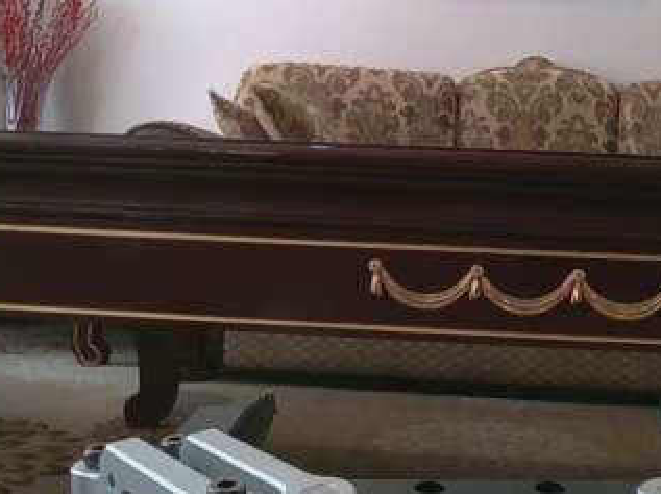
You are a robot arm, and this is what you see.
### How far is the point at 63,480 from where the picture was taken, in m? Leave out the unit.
1.35

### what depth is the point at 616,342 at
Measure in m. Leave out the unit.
0.86

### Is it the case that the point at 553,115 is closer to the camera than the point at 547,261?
No

